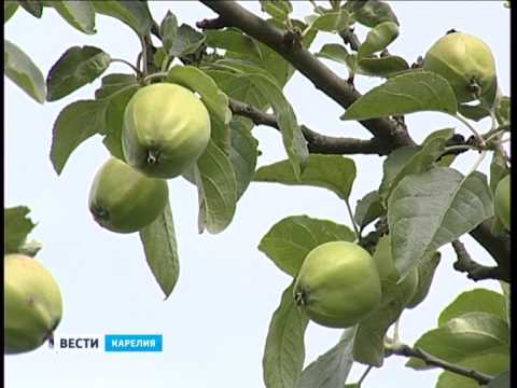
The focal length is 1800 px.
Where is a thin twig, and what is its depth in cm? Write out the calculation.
Location: (309, 134)
Edges: (229, 108), (381, 154)
Size in pixels = √((381 - 229)² + (154 - 108)²) = 159 px
Real size ≈ 10.6 cm
Distance = focal length × real size / size in pixels = 1800 × 10.6 / 159 = 120.0 cm
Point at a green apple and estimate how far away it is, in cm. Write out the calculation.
Location: (28, 304)
Edges: (28, 257), (29, 350)
Size in pixels = √((29 - 28)² + (350 - 257)²) = 93 px
Real size ≈ 5.0 cm
Distance = focal length × real size / size in pixels = 1800 × 5.0 / 93 = 96.8 cm
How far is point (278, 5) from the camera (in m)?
1.206
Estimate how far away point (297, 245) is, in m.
1.254
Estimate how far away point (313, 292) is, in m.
1.135
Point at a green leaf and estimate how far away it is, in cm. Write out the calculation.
Location: (382, 313)
Edges: (368, 364), (388, 235)
Size in pixels = √((388 - 368)² + (364 - 235)²) = 131 px
Real size ≈ 8.7 cm
Distance = focal length × real size / size in pixels = 1800 × 8.7 / 131 = 119.5 cm
